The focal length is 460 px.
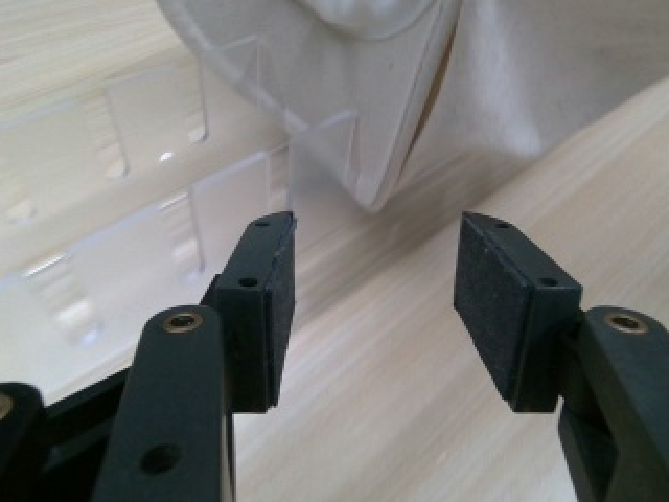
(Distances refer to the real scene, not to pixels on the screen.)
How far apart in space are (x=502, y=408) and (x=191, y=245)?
0.431 ft

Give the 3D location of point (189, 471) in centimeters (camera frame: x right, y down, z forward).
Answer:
(-1.6, 2.4, 4.9)

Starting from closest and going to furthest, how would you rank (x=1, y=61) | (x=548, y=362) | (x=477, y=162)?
1. (x=548, y=362)
2. (x=477, y=162)
3. (x=1, y=61)

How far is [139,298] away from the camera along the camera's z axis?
0.513 feet

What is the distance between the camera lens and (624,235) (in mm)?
228

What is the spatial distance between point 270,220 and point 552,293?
0.210ft

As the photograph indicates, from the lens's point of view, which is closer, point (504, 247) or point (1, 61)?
point (504, 247)

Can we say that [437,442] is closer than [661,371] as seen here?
No

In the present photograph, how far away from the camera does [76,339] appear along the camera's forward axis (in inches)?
5.89

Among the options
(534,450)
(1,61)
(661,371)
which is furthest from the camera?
(1,61)

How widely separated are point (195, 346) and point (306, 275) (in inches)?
5.39

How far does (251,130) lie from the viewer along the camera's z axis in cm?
23.1

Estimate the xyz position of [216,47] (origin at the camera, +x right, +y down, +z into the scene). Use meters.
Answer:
(-0.053, -0.091, 0.204)

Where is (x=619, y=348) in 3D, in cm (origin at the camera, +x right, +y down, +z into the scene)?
(4.2, 1.4, 6.6)

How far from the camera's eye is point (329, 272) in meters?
0.207

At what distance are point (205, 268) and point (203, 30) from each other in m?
0.111

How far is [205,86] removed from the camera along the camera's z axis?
19.6cm

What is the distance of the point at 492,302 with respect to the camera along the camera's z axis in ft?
0.302

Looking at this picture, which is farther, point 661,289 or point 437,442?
point 661,289

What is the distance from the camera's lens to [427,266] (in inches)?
8.32

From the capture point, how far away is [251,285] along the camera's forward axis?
83mm

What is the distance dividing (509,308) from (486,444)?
103 millimetres
